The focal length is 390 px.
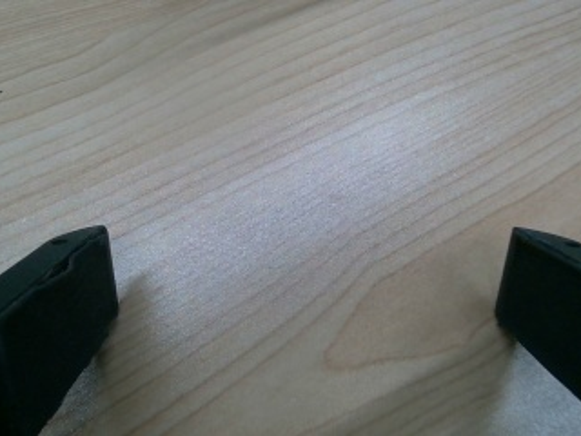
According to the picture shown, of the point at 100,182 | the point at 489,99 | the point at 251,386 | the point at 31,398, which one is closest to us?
the point at 31,398

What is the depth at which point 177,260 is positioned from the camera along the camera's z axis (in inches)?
3.96

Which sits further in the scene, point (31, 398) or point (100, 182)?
point (100, 182)

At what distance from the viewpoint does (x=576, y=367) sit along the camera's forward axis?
71mm

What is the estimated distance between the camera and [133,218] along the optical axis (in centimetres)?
10.5

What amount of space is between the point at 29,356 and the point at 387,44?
0.458 feet

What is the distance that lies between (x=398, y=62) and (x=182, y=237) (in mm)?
94

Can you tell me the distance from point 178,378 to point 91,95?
93 millimetres

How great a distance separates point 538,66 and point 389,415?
126mm

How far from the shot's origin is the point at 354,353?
0.307ft

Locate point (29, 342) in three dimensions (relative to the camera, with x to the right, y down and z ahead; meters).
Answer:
(-0.040, 0.019, 0.058)

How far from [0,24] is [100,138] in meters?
0.07

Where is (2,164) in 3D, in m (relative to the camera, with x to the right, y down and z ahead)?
(-0.085, -0.016, 0.110)

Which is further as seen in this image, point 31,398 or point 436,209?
point 436,209

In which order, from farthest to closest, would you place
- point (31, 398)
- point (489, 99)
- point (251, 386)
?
point (489, 99)
point (251, 386)
point (31, 398)

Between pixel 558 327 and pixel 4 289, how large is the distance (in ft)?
0.31

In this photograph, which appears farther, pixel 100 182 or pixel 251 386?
pixel 100 182

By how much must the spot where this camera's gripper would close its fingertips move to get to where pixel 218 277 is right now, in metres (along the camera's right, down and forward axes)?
(-0.021, 0.009, -0.014)

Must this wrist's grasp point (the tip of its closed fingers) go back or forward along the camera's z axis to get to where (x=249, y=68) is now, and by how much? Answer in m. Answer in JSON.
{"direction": "forward", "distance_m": 0.019}

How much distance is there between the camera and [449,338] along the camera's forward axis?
0.10m

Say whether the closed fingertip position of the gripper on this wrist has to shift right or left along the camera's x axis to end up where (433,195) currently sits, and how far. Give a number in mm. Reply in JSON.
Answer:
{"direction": "right", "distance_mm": 37}

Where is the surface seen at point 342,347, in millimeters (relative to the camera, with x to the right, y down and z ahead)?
(12, 31, 94)

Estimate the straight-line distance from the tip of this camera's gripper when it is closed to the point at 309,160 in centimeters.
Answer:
2.4

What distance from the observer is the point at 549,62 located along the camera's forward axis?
142 mm

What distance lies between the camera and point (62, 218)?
0.10 metres

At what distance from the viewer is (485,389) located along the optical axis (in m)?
0.09

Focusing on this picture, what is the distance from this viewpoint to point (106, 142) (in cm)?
11.5
